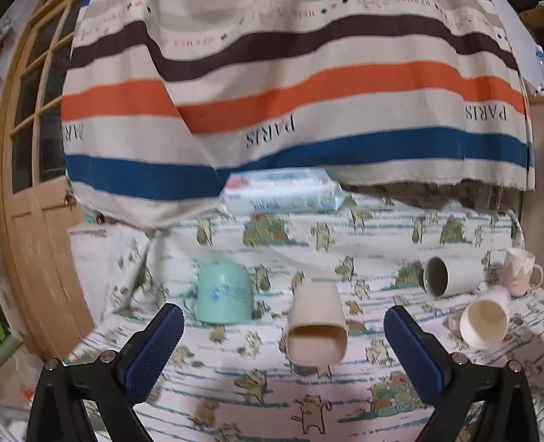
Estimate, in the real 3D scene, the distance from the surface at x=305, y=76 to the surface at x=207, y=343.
0.507m.

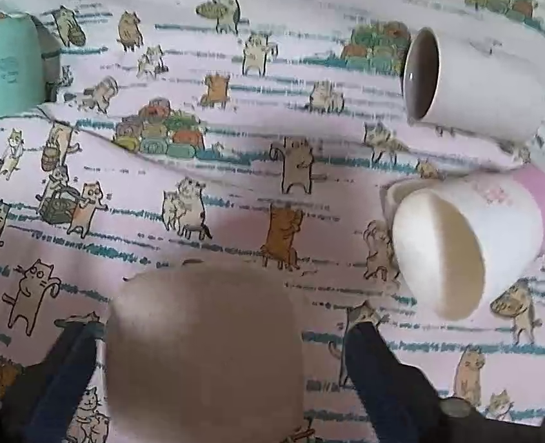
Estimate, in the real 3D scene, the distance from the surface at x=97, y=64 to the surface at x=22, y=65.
0.077m.

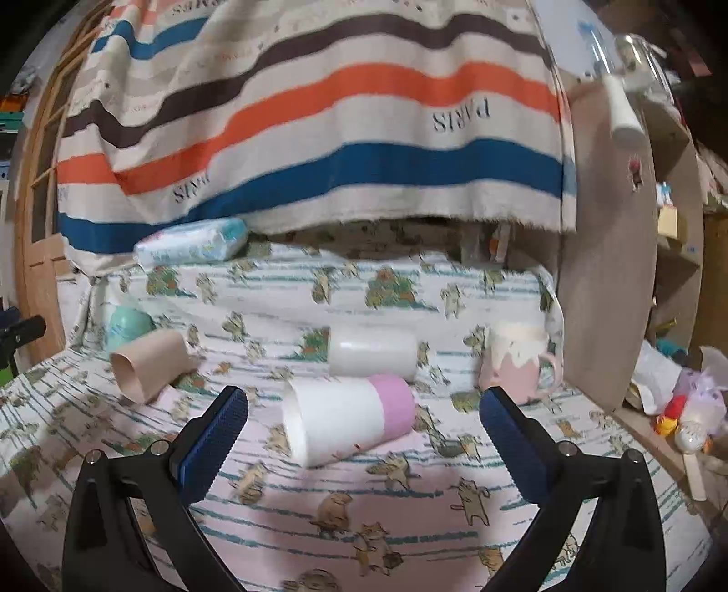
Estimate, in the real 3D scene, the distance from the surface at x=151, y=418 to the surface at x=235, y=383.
0.130m.

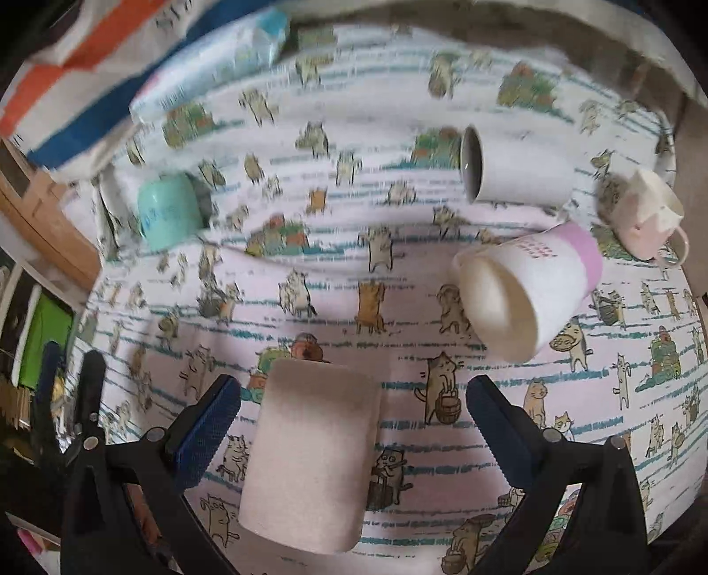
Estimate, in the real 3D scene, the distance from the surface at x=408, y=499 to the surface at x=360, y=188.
0.304m.

